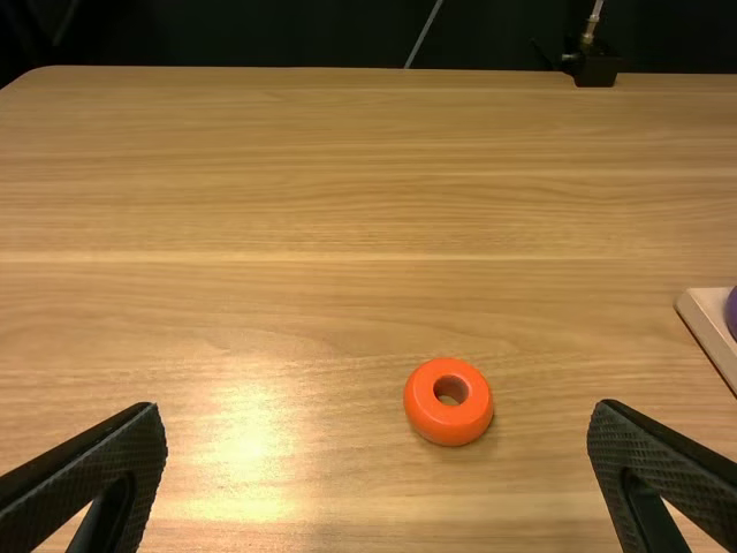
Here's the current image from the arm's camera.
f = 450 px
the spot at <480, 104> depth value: 19 inches.
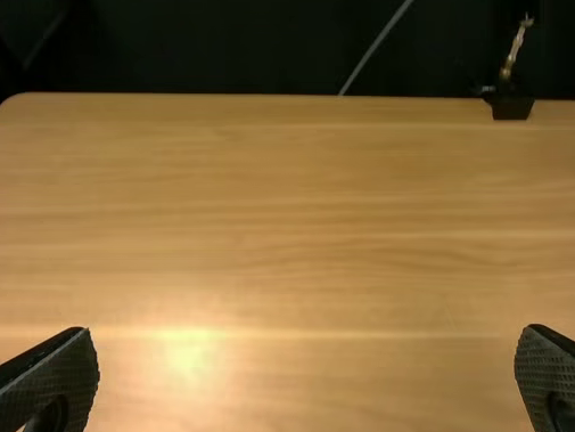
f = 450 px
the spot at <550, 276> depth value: 16 inches.
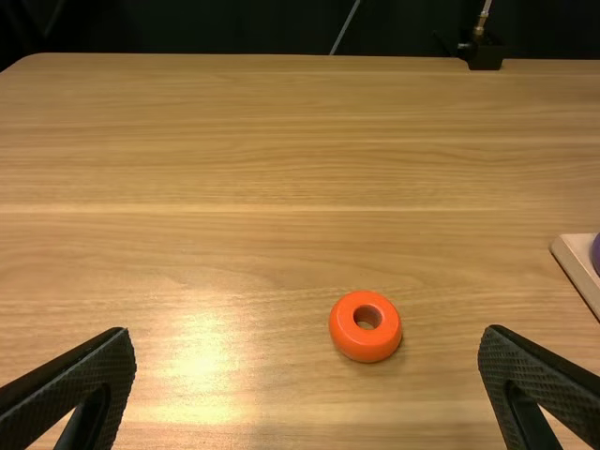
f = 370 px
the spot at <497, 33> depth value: 22 inches.
